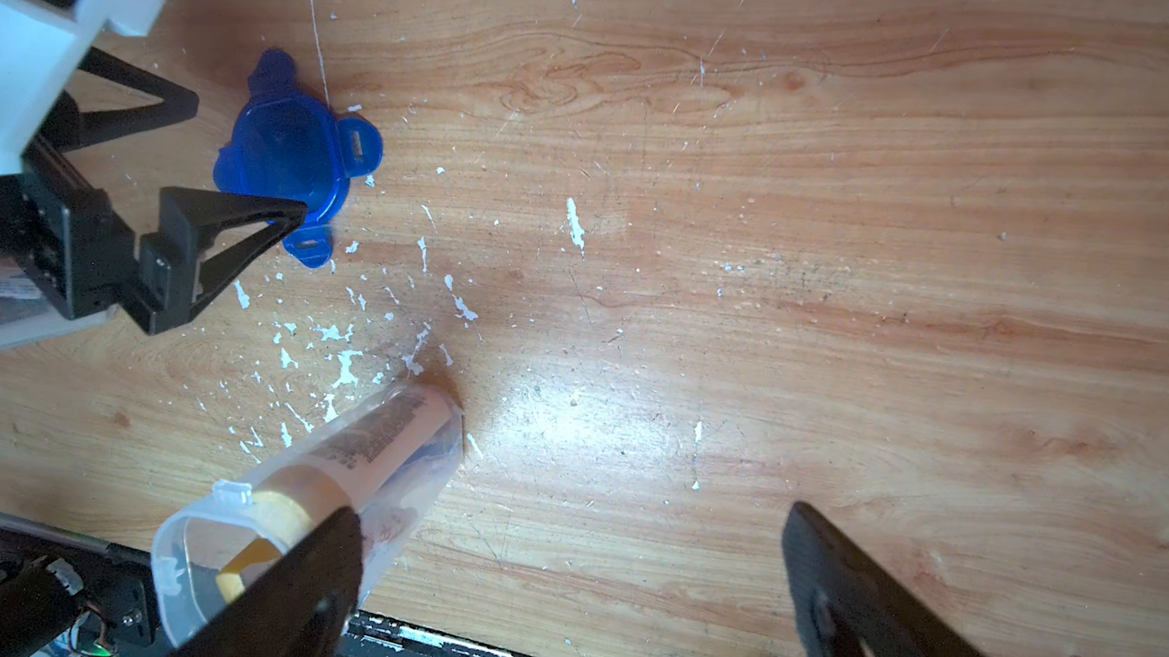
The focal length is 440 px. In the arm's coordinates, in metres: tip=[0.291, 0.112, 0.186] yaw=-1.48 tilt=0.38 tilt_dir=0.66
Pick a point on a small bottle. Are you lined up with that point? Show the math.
Small bottle: pixel (378, 461)
Going straight down, the gripper lands at: (637, 328)
Gap right in the picture ~ -0.123 m
Gap up in the picture ~ -0.053 m
Picture right, in the arm's axes = (cos(yaw), sin(yaw)) = (cos(-1.48), sin(-1.48)) = (0.091, -0.996)
Picture up, in the arm's axes = (-sin(yaw), cos(yaw)) = (0.996, 0.091)
Move = gap right * picture right + gap up * picture up = -0.123 * (0.091, -0.996) + (-0.053) * (0.996, 0.091) = (-0.064, 0.118) m
New position = tip + move = (0.291, 0.112) + (-0.064, 0.118) = (0.227, 0.230) m
Length of the move = sqrt((-0.064)**2 + 0.118**2) = 0.134 m
Lined up (within 0.02 m)? 0.134 >= 0.02, so no
